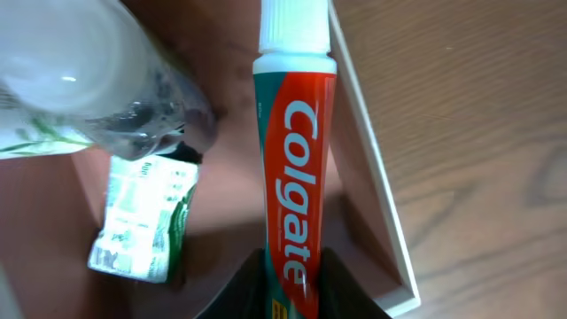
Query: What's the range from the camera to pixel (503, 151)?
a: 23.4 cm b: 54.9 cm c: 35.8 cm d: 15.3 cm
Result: a
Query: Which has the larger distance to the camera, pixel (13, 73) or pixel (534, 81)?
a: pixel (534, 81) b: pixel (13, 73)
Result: a
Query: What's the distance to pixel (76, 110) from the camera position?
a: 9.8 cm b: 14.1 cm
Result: a
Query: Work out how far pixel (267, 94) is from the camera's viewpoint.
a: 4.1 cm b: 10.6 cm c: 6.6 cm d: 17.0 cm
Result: c
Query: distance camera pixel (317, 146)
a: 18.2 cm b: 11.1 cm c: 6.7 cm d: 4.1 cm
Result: c
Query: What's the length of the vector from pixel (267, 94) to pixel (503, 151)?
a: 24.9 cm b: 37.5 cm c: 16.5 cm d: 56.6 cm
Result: a
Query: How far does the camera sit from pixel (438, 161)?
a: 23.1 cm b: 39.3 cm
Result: a
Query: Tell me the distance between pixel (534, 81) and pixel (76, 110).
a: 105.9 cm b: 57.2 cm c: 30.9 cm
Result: c
